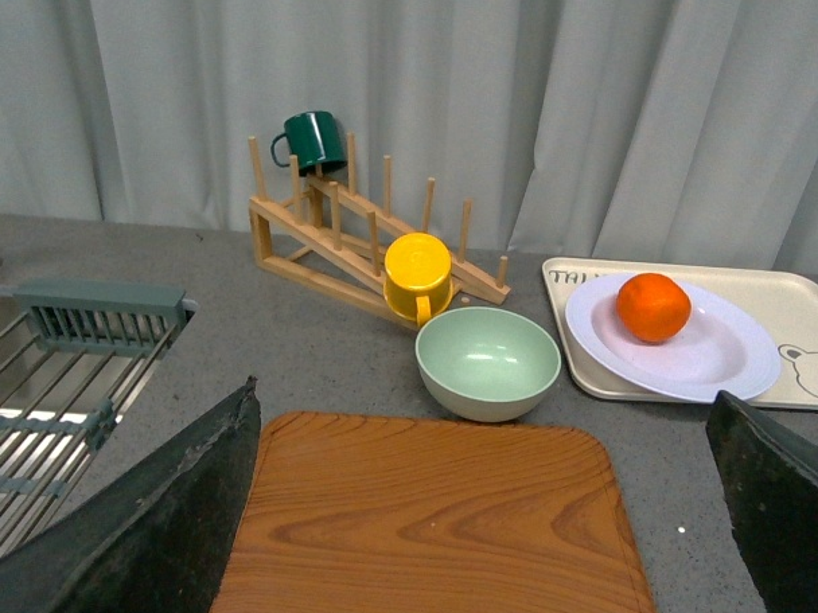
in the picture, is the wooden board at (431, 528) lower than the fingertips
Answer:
Yes.
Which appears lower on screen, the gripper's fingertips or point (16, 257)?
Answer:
In the photo, the gripper's fingertips appear lower than point (16, 257).
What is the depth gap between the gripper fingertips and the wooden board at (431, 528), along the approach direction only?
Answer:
The along-axis distance from the fingertips to the wooden board at (431, 528) works out to 7.2 in.
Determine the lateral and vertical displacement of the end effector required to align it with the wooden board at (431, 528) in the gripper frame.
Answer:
In the gripper's own frame, pointing the fingers straight at the wooden board at (431, 528) calls for a shift of 0.3 in to the left and 10.8 in down.
